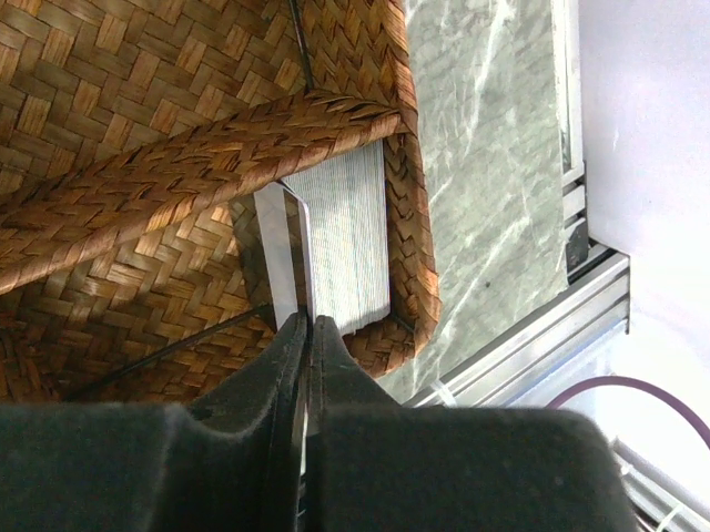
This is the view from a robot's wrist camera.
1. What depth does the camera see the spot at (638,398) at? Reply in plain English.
Along the camera's viewing axis, the spot at (638,398) is 47.6 centimeters out.
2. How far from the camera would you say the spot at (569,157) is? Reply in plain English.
The camera sees the spot at (569,157) at a depth of 34.1 centimeters.
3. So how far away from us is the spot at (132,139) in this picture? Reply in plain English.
Measured from the camera, the spot at (132,139) is 18.3 centimeters away.
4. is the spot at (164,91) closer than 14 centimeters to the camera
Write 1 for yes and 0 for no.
0
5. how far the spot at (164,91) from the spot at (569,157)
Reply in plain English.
Between the spot at (164,91) and the spot at (569,157), the distance is 27.4 centimeters.
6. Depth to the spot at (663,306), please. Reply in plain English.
The z-distance from the camera to the spot at (663,306) is 39.2 centimeters.
